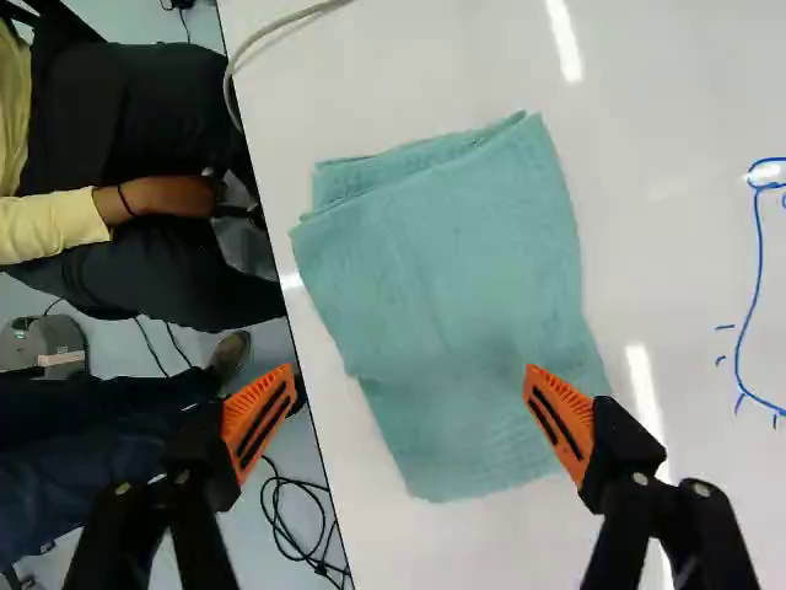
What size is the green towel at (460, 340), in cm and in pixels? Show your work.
Physical size ≈ 24.8 cm
Edges: (410, 143), (499, 491)
Size in the image = √((499 - 410)² + (491 - 143)²) = 359 px
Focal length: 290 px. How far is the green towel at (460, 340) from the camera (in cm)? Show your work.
Distance from the camera = focal length · physical size / size in the image = 290 · 24.8 / 359 = 20.0 cm
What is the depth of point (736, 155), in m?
0.18
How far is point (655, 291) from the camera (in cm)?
19.1
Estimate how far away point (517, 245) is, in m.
0.19
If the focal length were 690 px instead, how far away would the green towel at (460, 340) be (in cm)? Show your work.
Distance from the camera = focal length · physical size / size in the image = 690 · 24.8 / 359 = 47.7 cm
